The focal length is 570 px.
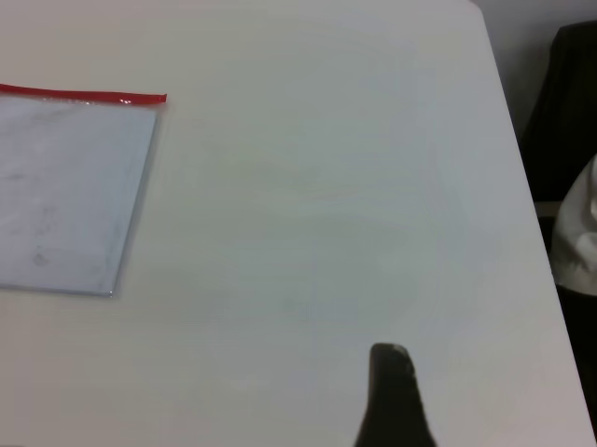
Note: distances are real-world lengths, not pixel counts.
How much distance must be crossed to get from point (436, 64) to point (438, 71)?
11 millimetres

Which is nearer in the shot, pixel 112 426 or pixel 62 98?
pixel 112 426

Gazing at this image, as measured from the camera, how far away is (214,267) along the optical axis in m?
0.516

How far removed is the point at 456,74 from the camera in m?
0.675

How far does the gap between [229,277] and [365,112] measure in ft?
0.829

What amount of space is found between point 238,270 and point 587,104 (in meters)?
0.629

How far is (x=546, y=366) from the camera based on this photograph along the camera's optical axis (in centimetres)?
48.8

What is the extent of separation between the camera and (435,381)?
1.554ft

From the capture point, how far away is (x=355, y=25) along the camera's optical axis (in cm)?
70.9

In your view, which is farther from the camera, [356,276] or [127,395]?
[356,276]

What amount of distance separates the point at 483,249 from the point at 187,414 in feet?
1.017

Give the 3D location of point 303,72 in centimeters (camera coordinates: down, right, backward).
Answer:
(-18.1, 1.2, -65.9)

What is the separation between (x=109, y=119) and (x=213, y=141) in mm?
111

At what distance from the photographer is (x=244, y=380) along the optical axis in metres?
0.463

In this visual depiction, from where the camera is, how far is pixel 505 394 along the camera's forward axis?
0.472 metres

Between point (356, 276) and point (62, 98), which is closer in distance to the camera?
point (356, 276)

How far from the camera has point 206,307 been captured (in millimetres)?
494

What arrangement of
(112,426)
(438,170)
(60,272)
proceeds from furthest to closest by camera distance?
(438,170) → (60,272) → (112,426)

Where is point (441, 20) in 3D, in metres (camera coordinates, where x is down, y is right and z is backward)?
(-0.265, 0.188, -0.726)

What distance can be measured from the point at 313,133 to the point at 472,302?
239 mm

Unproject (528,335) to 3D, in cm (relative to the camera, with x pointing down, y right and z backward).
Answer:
(9.5, 20.6, -50.2)

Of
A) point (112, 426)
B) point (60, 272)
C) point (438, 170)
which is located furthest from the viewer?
point (438, 170)

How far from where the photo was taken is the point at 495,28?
2.794 feet
